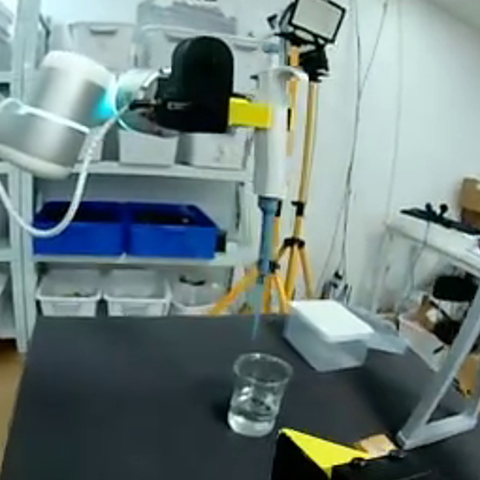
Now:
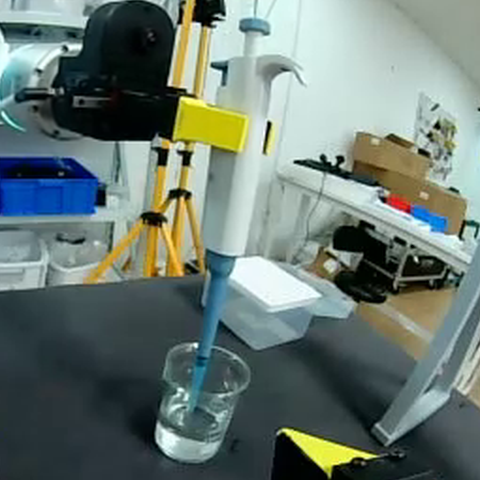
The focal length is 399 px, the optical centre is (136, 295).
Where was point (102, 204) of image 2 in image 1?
[222, 249]
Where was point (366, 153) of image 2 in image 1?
[471, 200]
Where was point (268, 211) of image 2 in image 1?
[381, 263]
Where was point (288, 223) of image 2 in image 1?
[398, 273]
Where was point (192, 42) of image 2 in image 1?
[302, 94]
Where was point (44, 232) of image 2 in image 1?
[168, 273]
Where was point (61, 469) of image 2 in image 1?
[160, 429]
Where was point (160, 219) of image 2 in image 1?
[275, 266]
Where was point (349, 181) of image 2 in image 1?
[450, 230]
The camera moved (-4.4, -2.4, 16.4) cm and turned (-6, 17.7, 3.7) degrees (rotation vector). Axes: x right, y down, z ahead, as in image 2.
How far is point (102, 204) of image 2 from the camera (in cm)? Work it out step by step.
In image 1: (222, 249)
Lens distortion: small
Corrected for the turn = (222, 249) rotated by (6, -17.7, -3.7) degrees = (93, 205)
Parallax in x = 93 - 102 = -9 px, too small to triangulate
Estimated depth ~ 178.5 cm
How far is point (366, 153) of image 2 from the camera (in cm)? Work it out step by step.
In image 1: (471, 200)
Lens distortion: too large to triangulate
Estimated depth ~ 272.3 cm
